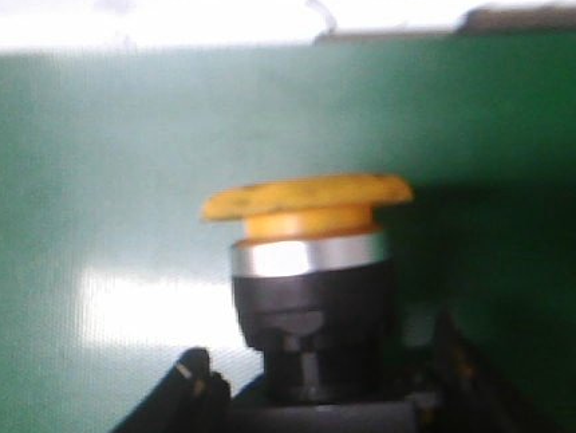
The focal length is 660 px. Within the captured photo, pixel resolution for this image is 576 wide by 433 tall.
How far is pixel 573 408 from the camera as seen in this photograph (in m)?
0.144

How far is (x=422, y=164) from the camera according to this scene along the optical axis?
153 mm

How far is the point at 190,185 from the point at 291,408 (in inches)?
3.12

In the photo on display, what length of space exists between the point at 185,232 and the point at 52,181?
1.45 inches

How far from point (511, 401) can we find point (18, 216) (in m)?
0.130

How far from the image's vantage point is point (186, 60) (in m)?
0.165

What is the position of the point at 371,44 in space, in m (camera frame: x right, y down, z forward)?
(0.020, -0.041, 0.158)

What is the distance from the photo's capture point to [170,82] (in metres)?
0.165

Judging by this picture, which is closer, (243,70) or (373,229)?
(373,229)

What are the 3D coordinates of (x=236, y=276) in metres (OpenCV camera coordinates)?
(-0.008, 0.010, 0.105)

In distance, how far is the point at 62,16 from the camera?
179 millimetres

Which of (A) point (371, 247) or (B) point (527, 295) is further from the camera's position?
(B) point (527, 295)

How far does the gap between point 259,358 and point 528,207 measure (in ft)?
0.251

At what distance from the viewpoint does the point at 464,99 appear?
0.152 m

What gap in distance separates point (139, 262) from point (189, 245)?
0.013m

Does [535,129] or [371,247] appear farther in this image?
[535,129]

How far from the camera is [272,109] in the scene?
6.29 inches

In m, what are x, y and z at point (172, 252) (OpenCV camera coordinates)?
(-0.028, 0.009, 0.162)

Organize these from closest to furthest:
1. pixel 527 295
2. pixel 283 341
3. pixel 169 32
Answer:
pixel 283 341 → pixel 527 295 → pixel 169 32

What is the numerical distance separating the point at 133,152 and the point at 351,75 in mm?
57

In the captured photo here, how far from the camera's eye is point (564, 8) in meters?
0.153

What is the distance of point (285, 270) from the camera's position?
98 millimetres

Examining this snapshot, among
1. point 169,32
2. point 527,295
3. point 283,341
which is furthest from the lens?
point 169,32
